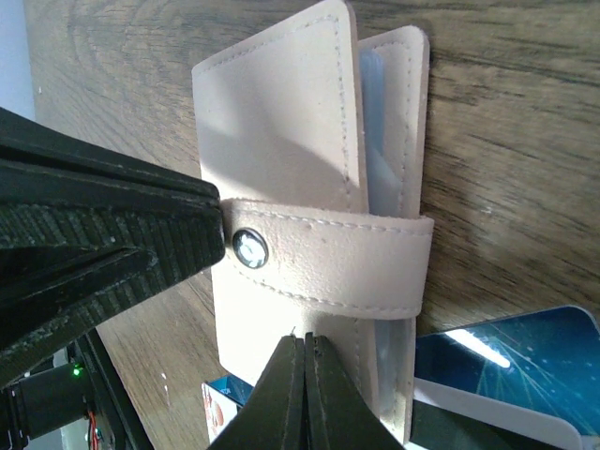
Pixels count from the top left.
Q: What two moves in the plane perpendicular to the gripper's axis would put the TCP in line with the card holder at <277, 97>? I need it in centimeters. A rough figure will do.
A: Move 1 centimeter to the left and 6 centimeters up.
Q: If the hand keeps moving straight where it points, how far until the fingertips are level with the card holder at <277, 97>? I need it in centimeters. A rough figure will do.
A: About 2 centimeters, forward only.
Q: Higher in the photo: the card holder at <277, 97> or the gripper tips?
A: In the photo, the card holder at <277, 97> appears higher than the gripper tips.
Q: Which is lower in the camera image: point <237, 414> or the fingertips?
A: In the camera image, point <237, 414> appears lower than the fingertips.
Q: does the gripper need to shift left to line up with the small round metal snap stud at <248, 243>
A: Yep
